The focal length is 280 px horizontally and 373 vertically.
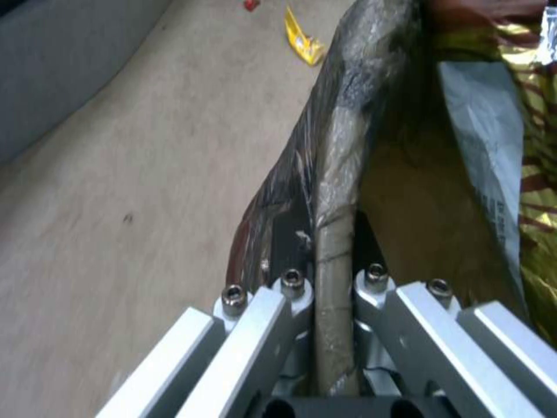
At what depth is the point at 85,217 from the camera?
1.710 ft

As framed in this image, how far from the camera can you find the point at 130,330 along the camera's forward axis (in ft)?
1.368

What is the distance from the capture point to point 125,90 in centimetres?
73.3

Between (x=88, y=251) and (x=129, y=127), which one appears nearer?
(x=88, y=251)

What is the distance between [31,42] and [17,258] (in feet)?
1.065

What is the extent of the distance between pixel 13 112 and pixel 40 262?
0.266 metres

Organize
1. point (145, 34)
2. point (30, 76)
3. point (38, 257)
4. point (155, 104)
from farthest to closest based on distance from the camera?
point (145, 34) > point (155, 104) > point (30, 76) > point (38, 257)

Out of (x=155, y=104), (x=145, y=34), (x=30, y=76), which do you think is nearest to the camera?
(x=30, y=76)

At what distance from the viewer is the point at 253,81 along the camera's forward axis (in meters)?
0.758

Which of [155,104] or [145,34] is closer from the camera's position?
[155,104]

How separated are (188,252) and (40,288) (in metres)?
0.230

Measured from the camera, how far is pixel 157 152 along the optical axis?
0.613 meters

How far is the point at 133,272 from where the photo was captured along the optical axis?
0.465 meters

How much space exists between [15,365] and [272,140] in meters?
0.511

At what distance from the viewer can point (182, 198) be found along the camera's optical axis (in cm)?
54.8

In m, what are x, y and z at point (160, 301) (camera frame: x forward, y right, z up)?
(0.441, -0.182, -0.103)

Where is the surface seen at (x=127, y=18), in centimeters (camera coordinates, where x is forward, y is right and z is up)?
(78.5, -41.7, 40.5)

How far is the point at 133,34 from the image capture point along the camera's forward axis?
81.5 cm

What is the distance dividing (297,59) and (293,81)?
0.302 ft

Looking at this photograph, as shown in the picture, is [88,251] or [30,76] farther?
[30,76]

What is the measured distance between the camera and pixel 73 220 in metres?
0.516

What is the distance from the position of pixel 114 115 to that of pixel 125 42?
0.212 meters

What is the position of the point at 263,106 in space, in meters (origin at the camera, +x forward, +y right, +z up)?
(0.703, -0.034, 0.196)
